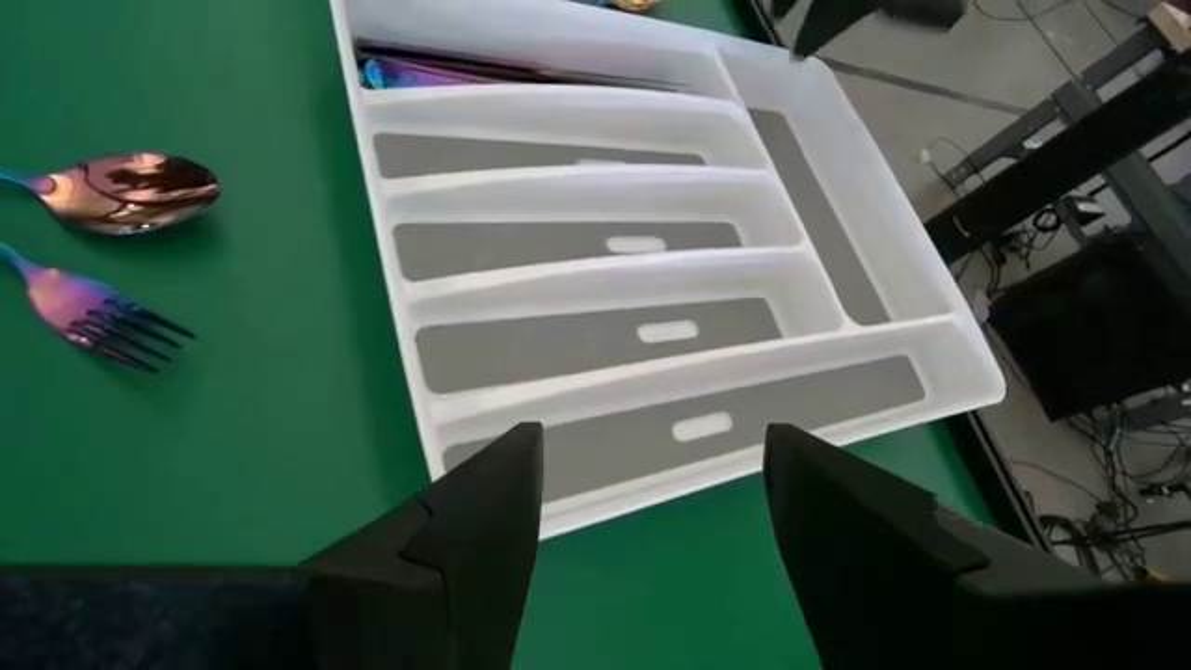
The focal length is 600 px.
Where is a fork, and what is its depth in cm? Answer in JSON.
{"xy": [105, 324], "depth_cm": 22.8}
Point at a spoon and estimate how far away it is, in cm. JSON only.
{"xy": [125, 194], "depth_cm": 23.8}
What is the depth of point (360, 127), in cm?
27.2
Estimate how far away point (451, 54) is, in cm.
35.5
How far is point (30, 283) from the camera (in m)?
0.222
